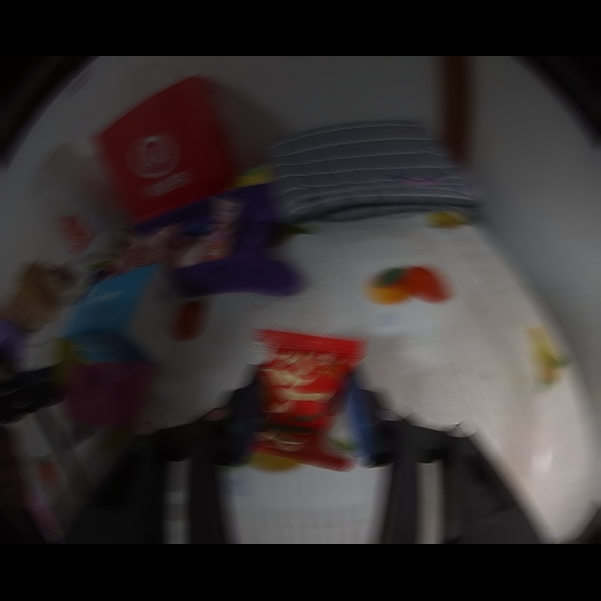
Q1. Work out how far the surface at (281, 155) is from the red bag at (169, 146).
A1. 19.7 cm.

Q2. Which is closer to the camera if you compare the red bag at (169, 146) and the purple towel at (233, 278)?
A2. The purple towel.

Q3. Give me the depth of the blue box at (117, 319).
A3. 15.4 cm.

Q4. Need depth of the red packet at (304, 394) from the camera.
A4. 9.7 cm.

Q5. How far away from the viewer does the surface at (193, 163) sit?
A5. 29.4 cm.

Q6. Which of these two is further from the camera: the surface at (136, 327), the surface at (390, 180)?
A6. The surface at (390, 180).

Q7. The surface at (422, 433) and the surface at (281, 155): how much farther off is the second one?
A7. 27.0 cm.

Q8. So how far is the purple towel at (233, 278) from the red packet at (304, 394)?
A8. 15.8 cm.

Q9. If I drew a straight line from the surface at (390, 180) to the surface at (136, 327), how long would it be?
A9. 37.1 cm.

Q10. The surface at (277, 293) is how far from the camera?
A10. 21.4 cm.

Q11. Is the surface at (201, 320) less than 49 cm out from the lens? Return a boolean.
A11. True

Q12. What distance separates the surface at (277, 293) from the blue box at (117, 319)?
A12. 15.4 cm.

